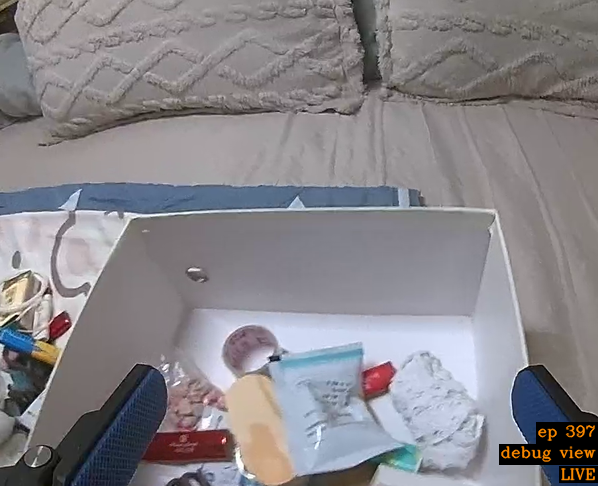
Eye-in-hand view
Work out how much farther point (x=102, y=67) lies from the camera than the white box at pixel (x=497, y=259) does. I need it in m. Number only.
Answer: 0.399
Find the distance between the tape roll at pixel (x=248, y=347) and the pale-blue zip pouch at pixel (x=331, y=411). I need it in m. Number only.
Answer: 0.084
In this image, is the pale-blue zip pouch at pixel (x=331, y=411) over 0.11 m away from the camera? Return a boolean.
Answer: True
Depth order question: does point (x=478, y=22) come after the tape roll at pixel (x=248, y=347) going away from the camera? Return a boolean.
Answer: True
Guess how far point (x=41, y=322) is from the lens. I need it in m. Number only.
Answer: 0.363
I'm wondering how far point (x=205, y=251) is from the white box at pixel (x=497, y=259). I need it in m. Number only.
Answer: 0.207
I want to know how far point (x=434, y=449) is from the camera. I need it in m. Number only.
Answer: 0.214
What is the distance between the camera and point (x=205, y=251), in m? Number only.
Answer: 0.307
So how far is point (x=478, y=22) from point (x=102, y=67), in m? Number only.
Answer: 0.615
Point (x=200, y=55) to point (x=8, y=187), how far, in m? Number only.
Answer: 0.443
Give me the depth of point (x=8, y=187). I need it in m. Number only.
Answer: 0.636
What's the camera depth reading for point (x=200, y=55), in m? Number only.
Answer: 0.596
